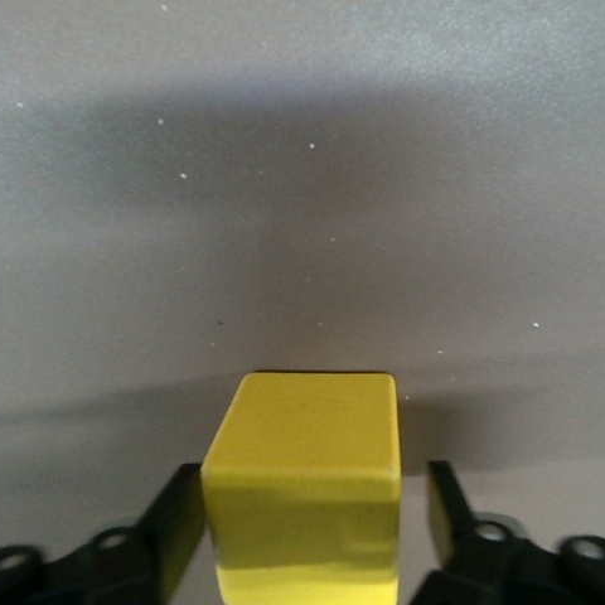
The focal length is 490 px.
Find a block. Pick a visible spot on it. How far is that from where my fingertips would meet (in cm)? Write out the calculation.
Where the fingertips would meet: at (316, 482), depth ≈ 16.4 cm
Block: at (301, 466), depth ≈ 12.5 cm
Forward = object depth − fingertip depth = 12.5 − 16.4 = -3.9 cm
Right of the fingertips ≈ -0.1 cm
Down from the fingertips ≈ -1.8 cm
Total distance = √(forward² + right² + down²) = √((-3.9)² + (-0.1)² + (-1.8)²) = 4.3 cm
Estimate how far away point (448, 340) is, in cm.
16.1
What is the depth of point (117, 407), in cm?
17.8
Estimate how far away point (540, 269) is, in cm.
15.1
